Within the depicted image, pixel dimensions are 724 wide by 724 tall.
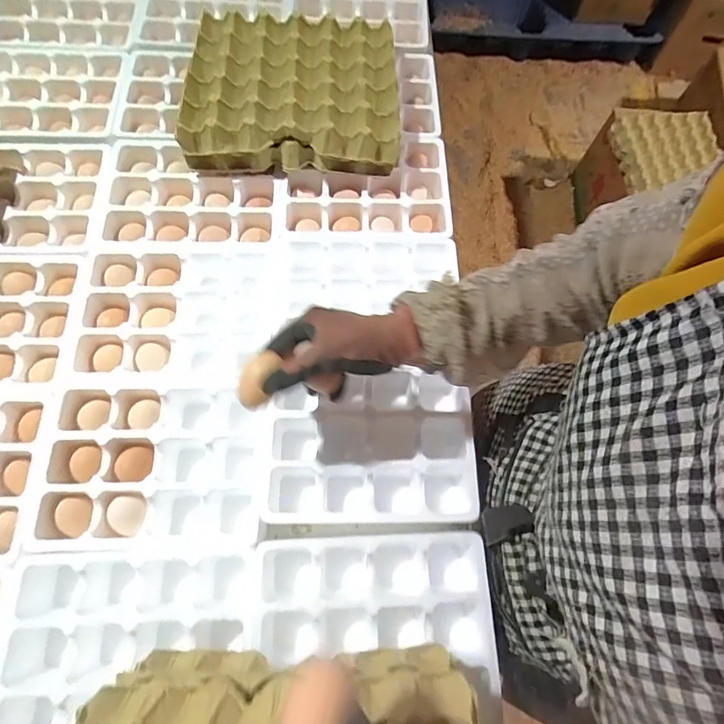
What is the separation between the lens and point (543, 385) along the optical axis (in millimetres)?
557

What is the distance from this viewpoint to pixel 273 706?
1.112 feet

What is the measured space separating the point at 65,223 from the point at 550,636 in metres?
0.774

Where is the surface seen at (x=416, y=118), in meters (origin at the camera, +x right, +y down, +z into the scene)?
(0.091, -0.407, 0.763)

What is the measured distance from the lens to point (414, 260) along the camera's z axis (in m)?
0.651

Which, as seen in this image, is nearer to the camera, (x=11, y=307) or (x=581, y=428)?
(x=581, y=428)

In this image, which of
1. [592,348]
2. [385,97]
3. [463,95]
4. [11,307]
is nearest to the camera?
[592,348]

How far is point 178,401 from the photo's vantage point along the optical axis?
0.558 metres

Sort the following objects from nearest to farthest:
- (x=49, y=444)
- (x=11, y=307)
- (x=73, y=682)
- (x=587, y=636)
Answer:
1. (x=587, y=636)
2. (x=73, y=682)
3. (x=49, y=444)
4. (x=11, y=307)

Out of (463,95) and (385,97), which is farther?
(463,95)

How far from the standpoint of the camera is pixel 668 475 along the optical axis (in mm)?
217

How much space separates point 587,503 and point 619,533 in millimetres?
25

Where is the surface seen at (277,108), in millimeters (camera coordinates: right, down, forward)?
(-120, -359, 648)

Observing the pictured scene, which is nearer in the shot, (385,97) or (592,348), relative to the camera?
(592,348)

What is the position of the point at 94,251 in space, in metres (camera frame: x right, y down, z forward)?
(-0.354, -0.147, 0.606)

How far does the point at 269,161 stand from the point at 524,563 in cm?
61.0

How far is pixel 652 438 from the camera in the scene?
22.6 cm

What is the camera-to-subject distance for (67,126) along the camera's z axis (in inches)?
28.19

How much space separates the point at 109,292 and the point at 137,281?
0.037 m

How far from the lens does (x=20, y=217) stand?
64.0 centimetres

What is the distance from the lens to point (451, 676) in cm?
35.6

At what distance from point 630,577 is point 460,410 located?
13.43 inches

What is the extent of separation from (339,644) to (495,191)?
1993 mm
